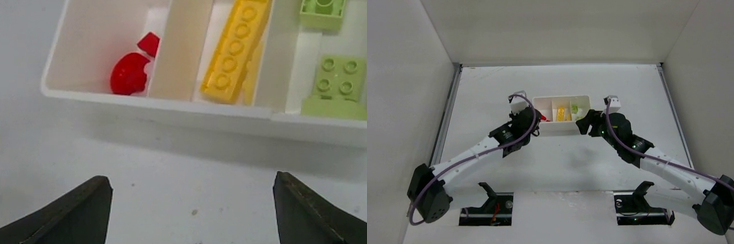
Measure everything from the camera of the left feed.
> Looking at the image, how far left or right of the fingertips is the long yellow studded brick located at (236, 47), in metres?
right: 0.033 m
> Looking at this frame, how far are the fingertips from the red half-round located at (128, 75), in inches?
9.7 in
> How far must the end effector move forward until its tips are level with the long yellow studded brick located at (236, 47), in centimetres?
19.2 cm
